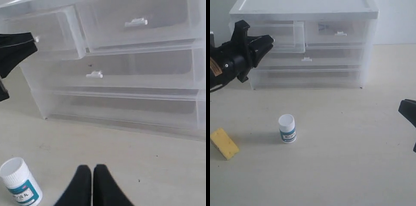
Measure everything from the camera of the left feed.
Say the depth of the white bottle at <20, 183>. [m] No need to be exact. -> 0.34
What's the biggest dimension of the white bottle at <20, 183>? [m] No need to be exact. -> 0.08
